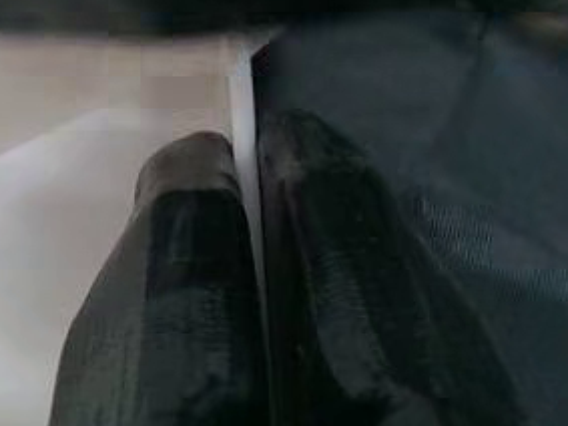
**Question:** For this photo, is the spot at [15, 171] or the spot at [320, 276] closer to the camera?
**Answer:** the spot at [320, 276]

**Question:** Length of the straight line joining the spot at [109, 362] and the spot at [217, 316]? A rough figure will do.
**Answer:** 1cm

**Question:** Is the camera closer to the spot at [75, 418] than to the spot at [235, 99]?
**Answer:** yes

